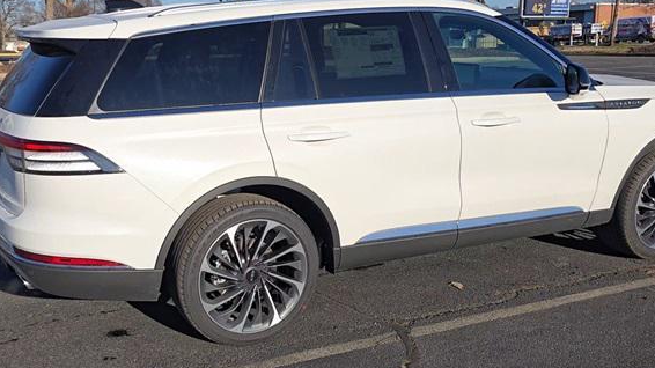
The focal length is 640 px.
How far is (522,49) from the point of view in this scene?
13.6 feet

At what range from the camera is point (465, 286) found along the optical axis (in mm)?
4218

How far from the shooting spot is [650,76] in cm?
2120

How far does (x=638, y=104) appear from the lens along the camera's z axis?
14.1 ft

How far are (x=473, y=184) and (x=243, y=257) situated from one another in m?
1.45

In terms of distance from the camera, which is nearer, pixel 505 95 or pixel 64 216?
pixel 64 216

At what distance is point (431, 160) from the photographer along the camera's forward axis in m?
3.69

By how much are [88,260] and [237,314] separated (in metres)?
0.85

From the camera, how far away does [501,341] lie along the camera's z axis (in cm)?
348

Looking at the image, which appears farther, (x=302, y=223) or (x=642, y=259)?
(x=642, y=259)

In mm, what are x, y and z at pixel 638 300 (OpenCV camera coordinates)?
(1924, 720, 3968)

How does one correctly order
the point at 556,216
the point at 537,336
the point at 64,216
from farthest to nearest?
1. the point at 556,216
2. the point at 537,336
3. the point at 64,216

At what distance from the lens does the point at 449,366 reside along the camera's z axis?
128 inches

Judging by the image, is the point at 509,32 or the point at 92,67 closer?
the point at 92,67

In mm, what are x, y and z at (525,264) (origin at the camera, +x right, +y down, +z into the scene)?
(1419, 575, 4582)

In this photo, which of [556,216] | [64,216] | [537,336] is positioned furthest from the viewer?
[556,216]

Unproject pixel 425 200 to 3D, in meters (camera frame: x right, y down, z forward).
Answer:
(0.57, 0.10, 3.74)

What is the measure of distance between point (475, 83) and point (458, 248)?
103 cm

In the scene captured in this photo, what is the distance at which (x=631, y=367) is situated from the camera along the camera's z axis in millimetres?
3204

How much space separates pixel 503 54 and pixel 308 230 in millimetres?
1793

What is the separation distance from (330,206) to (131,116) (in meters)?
1.14

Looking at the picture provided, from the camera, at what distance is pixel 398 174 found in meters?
3.62

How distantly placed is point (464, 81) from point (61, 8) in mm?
39455
